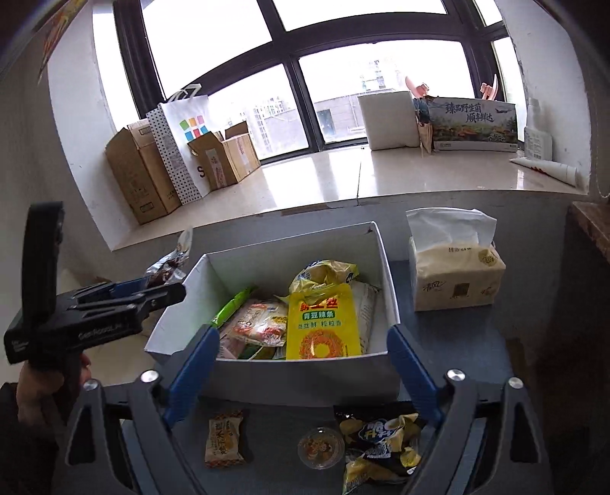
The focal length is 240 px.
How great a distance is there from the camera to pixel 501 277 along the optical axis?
229mm

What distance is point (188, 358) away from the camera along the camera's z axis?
8.1cm

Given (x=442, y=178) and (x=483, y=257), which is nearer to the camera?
(x=483, y=257)

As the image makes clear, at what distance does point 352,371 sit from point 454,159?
53.4 cm

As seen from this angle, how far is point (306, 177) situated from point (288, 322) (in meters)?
0.41

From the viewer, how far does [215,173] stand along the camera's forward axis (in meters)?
0.75

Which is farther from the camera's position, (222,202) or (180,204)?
(180,204)

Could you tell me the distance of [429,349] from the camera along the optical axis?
0.26 metres

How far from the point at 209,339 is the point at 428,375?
3.71 inches

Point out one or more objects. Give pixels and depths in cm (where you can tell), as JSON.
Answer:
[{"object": "green packet", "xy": [232, 306], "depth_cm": 34.0}, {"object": "blue-grey worktop", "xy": [457, 342], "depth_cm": 24.6}, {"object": "round jelly cup", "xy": [320, 447], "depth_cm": 18.8}, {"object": "crumpled yellow bag", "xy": [324, 272], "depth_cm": 30.8}, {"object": "window ledge", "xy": [343, 178]}, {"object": "black chips bag", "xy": [377, 441], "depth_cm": 15.9}]

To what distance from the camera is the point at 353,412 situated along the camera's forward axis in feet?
0.69

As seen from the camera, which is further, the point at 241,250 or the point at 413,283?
the point at 241,250

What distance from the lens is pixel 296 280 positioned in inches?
12.94

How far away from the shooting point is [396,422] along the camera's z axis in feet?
0.56

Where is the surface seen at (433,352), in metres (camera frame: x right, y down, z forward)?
(0.170, 0.113, 0.251)

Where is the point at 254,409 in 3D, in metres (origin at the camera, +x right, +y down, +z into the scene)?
(-0.060, 0.190, 0.259)

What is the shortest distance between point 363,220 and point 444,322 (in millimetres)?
215

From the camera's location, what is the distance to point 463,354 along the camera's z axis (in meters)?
0.23
